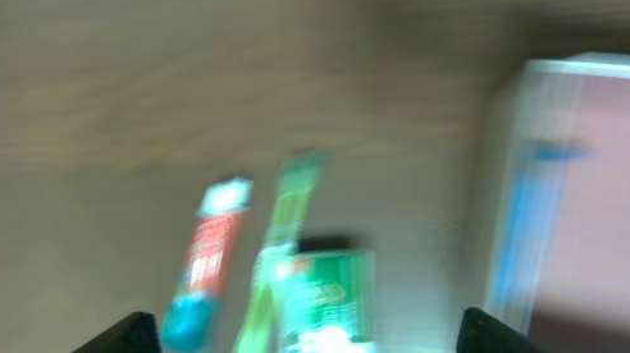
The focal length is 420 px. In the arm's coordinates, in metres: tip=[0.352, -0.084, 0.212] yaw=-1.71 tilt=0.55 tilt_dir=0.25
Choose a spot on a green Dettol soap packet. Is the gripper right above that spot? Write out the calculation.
Green Dettol soap packet: at (327, 351)
Going straight down, the gripper lands at: (361, 243)
Offset right in the picture ≈ -0.022 m
Offset up in the picture ≈ -0.074 m
Picture right, in the arm's axes = (cos(yaw), sin(yaw)) = (cos(-1.71), sin(-1.71)) = (-0.139, -0.990)
Picture up, in the arm's axes = (-sin(yaw), cos(yaw)) = (0.990, -0.139)
Move = offset right · picture right + offset up · picture up = -0.022 · (-0.139, -0.990) + (-0.074) · (0.990, -0.139) = (-0.070, 0.032) m
New position = tip + move = (0.352, -0.084) + (-0.070, 0.032) = (0.282, -0.052) m
Distance to move = √((-0.070)² + 0.032²) = 0.077 m
Lined up (within 0.02 m)? 0.077 ≥ 0.02, so no
